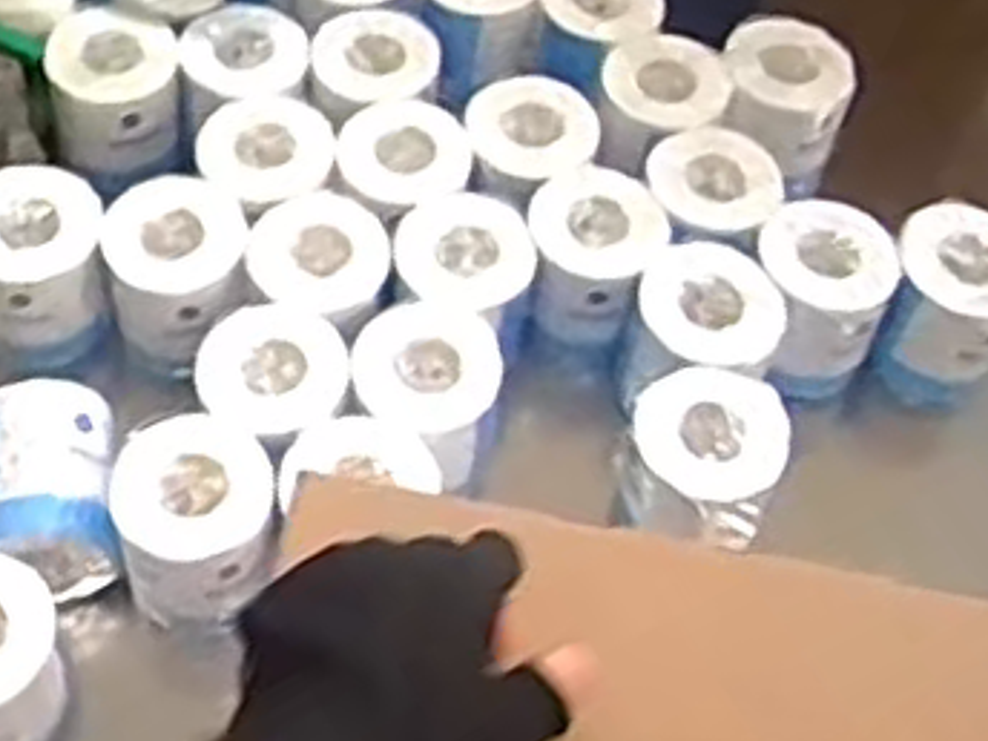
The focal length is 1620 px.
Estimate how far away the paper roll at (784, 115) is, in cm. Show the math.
Opposite edges: (793, 17), (793, 195)
Physical size ≈ 13.8 cm
Size in pixels = 195 - 17 = 178 px
Distance from the camera = focal length × physical size / size in pixels = 1620 × 13.8 / 178 = 125.6 cm
